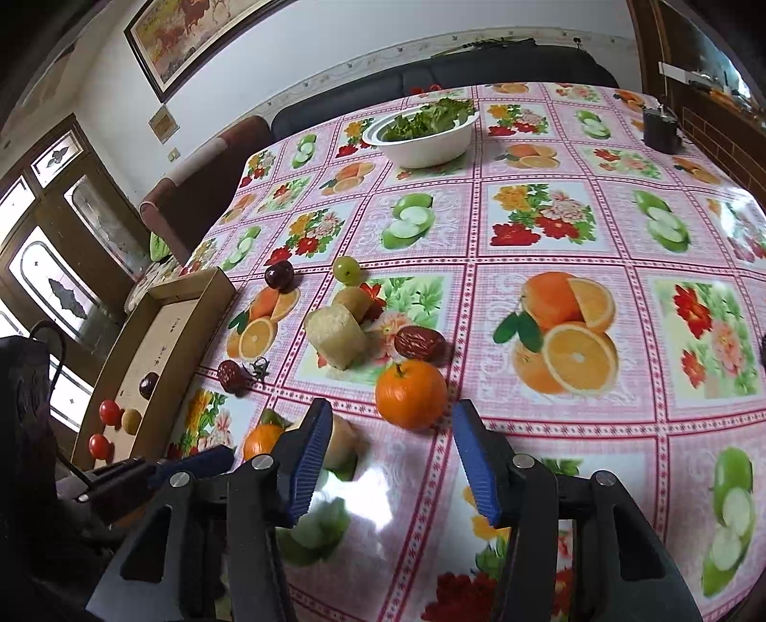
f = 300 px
Q: If someone wrongly assumed the pale peeled chunk and the dark plum were equally far from the camera, would they underestimate or overestimate how big the pale peeled chunk is compared with the dark plum?
A: overestimate
Q: If depth keying removed only the more distant of the pale peeled chunk and the dark plum, would the dark plum stay in the picture?
A: no
